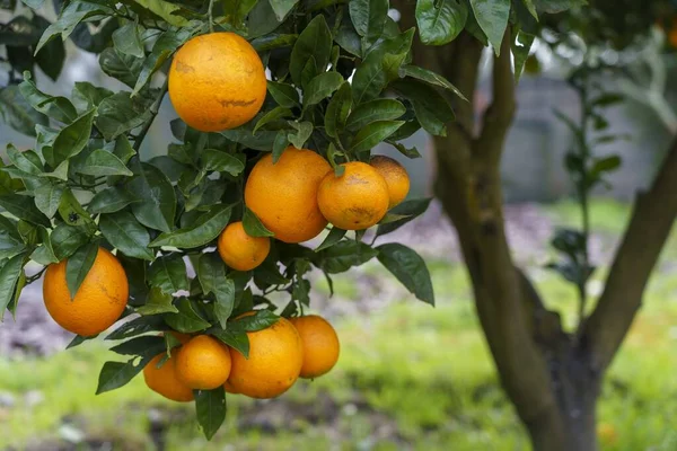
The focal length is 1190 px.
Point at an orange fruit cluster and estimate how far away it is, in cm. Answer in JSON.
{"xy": [249, 371], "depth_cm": 105.3}
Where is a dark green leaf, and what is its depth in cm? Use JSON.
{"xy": [198, 230], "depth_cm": 100.0}
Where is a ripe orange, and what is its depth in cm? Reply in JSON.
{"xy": [217, 81], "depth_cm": 90.2}
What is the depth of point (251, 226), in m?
0.993
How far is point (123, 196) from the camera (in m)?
1.006
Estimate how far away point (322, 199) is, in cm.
96.9
